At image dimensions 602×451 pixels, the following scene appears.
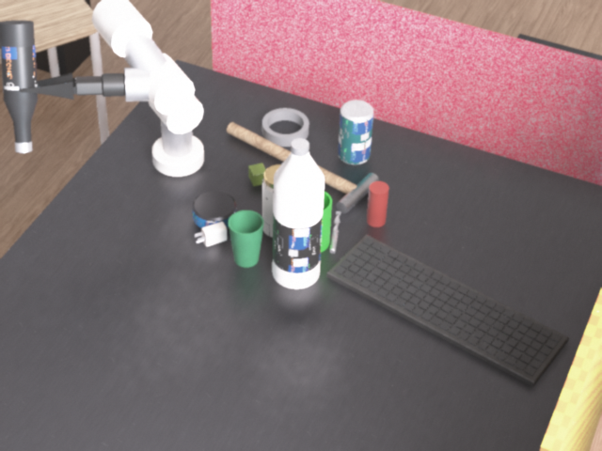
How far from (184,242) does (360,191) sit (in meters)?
0.363

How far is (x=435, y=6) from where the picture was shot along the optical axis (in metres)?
4.600

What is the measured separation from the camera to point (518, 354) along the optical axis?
220.4 cm

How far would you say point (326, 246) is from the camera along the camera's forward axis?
2.403 m

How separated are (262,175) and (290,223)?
32.0 cm

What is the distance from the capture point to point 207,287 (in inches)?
91.56

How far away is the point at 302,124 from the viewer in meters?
2.658

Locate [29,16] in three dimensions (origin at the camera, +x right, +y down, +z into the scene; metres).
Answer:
(-0.792, -0.611, 3.693)

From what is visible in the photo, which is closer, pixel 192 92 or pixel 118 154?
pixel 192 92

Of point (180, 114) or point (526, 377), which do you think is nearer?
point (526, 377)

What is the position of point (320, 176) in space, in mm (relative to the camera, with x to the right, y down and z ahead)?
(33, -85, 2185)

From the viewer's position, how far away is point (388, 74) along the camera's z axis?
2853 millimetres

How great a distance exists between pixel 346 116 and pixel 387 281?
14.64 inches

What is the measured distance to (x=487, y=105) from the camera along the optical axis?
2.791 m

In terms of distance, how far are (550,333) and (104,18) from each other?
0.972 meters

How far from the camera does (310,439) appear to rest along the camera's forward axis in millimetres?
2083

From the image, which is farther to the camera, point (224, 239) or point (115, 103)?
point (115, 103)
